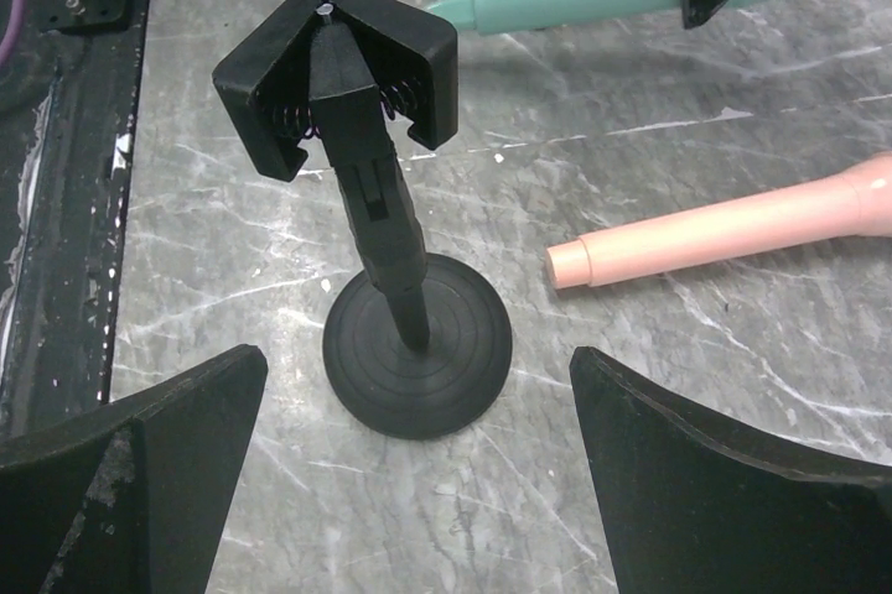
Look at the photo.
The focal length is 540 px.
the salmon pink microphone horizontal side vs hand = right
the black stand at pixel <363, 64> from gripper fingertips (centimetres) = 8
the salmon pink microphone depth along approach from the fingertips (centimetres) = 15
